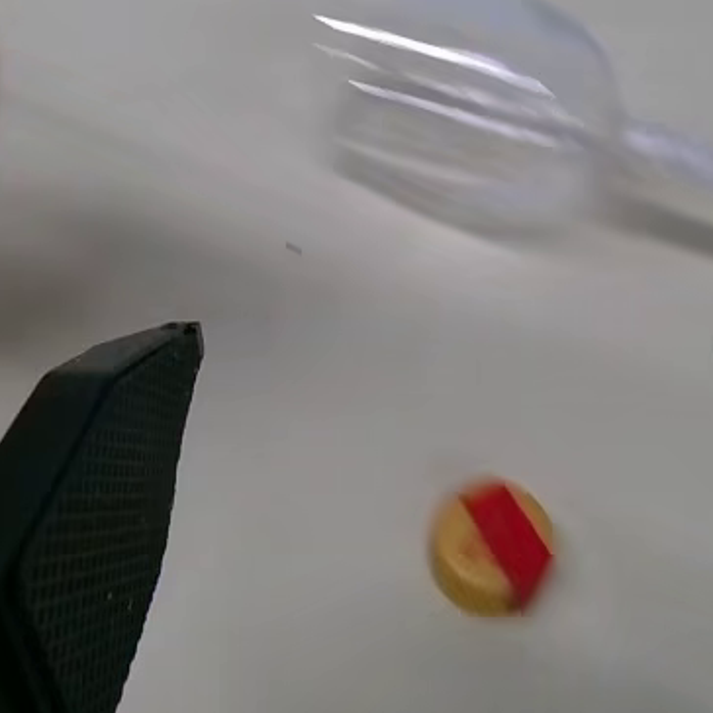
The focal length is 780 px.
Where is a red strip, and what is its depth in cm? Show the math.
Location: (520, 551)
Opposite edges: (487, 488), (536, 586)
Size in the image = √((536 − 487)² + (586 − 488)²) = 110 px
True size ≈ 2.5 cm
Depth = focal length × true size / size in the image = 780 × 2.5 / 110 = 17.7 cm
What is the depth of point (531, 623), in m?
0.183
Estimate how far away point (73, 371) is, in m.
0.078
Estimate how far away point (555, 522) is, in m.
0.200
